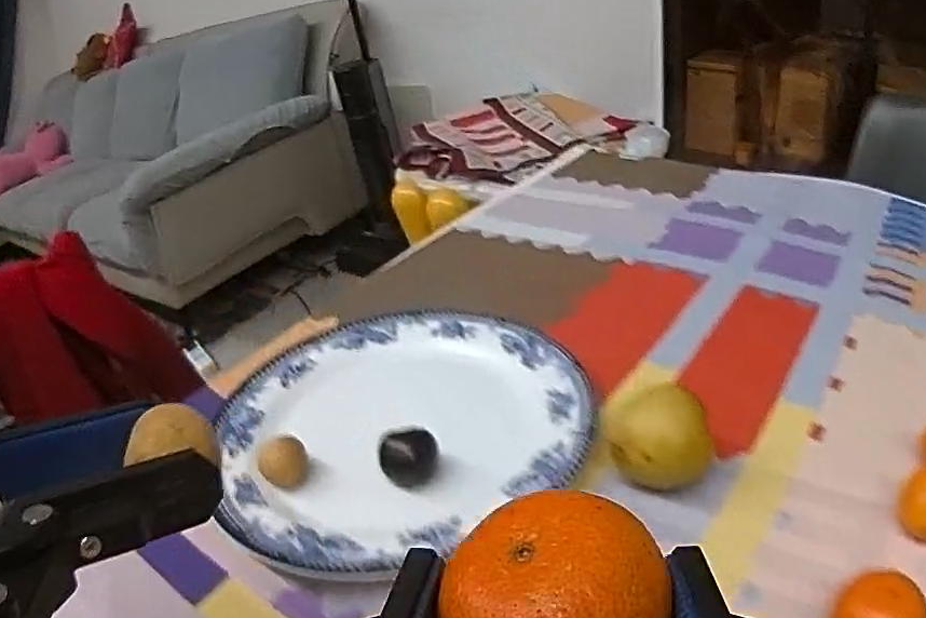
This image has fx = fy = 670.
A scanner reads this picture one horizontal line at a time, beginning with the top line. Which of the yellow pear at pixel (x=657, y=434) or the upright vacuum at pixel (x=361, y=76) does it reach first? -> the upright vacuum
A robot must accept the correct claim about distance to the camera. Which does it accept: the yellow pear at pixel (x=657, y=434) is nearer or the upright vacuum at pixel (x=361, y=76) is nearer? -> the yellow pear is nearer
If a waterline drawn on the image rose steadily from its bottom edge, which of the upright vacuum at pixel (x=361, y=76) or the yellow pear at pixel (x=657, y=434) would it reach first? -> the yellow pear
If the camera may only move in a straight line, which of the yellow pear at pixel (x=657, y=434) or the upright vacuum at pixel (x=361, y=76) is the longer trip to bump? -> the upright vacuum
Starting at the yellow pear at pixel (x=657, y=434) in the picture, which horizontal direction leads toward the upright vacuum at pixel (x=361, y=76), right or left? -> left
